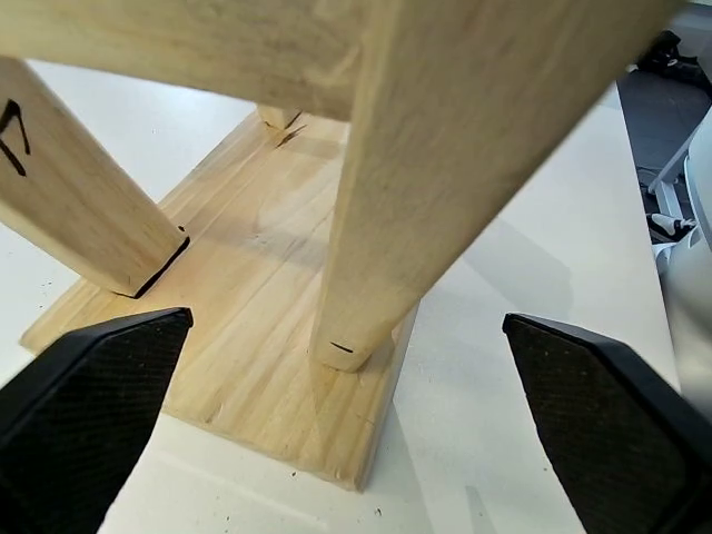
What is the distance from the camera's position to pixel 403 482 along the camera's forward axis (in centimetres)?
12.7

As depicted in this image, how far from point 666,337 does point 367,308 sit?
0.172 m

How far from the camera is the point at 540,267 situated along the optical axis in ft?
0.626

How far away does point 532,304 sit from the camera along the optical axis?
176 millimetres

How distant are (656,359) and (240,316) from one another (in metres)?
0.191

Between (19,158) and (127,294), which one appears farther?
(127,294)

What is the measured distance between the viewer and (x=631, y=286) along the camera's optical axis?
0.185m

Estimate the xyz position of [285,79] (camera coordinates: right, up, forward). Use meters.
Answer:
(-0.011, 0.035, 0.055)

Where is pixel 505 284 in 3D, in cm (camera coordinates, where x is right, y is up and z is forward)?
(8.2, 0.4, 18.3)

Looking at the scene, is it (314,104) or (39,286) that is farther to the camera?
(39,286)

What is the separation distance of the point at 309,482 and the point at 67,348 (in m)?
0.095

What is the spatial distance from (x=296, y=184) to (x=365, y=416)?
145 mm

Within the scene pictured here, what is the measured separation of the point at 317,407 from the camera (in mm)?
140

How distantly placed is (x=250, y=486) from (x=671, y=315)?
21.9 centimetres

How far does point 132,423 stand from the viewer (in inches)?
2.85

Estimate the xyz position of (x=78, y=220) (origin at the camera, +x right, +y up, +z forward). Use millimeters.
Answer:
(-111, 28, 135)

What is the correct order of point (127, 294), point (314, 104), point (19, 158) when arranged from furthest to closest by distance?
point (127, 294), point (19, 158), point (314, 104)

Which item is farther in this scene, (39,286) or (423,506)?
(39,286)

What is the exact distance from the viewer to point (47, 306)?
169 millimetres

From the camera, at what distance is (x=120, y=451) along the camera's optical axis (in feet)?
0.225

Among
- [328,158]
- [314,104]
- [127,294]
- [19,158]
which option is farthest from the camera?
[328,158]

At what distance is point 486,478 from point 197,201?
0.584 ft

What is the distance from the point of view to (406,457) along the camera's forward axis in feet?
0.432
